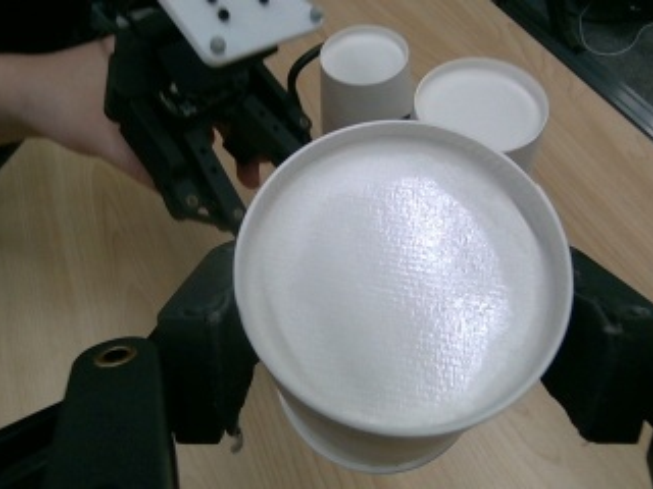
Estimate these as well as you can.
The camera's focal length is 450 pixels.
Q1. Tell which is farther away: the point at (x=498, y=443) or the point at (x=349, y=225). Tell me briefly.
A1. The point at (x=498, y=443) sits farther back.

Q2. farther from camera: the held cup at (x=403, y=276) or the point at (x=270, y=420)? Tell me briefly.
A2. The point at (x=270, y=420).

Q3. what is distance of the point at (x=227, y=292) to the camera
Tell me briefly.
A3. Looks like 7.5 cm.

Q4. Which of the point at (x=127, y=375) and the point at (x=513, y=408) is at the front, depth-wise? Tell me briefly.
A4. The point at (x=127, y=375) is the nearer one.

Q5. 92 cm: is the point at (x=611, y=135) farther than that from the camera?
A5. No.

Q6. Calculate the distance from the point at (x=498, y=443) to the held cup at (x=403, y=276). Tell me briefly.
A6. Looks like 26.8 cm.

